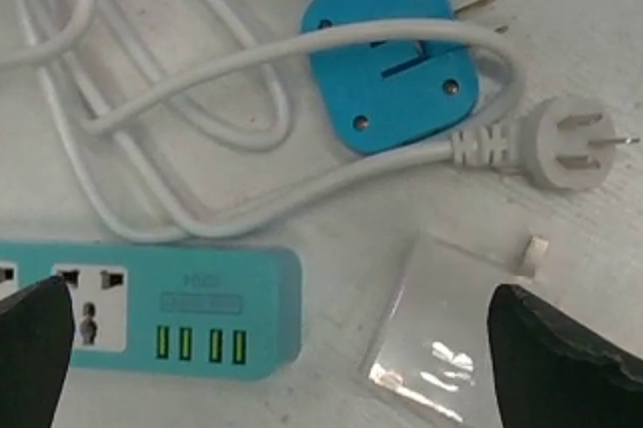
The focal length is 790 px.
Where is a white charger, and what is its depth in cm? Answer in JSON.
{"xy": [427, 341], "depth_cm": 27.9}
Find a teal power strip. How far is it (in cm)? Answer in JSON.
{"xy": [111, 305], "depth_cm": 30.8}
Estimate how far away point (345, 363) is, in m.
0.316
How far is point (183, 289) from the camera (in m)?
0.300
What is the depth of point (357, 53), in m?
0.298
